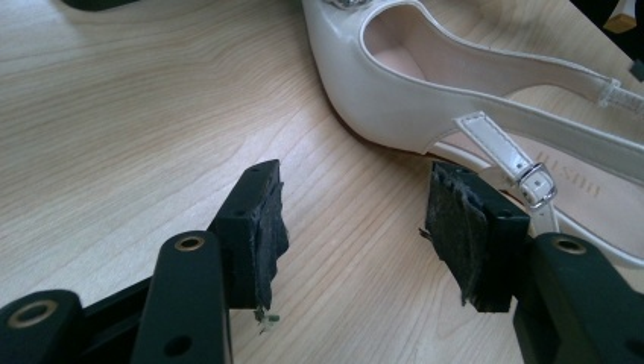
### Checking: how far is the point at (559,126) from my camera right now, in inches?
4.3 inches

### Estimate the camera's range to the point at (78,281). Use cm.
11.2 centimeters

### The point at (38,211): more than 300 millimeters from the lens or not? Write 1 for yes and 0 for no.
0

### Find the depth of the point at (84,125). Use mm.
135 millimeters

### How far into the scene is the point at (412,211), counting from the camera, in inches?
7.1 inches

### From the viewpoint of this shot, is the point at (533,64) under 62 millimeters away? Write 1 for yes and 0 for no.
0

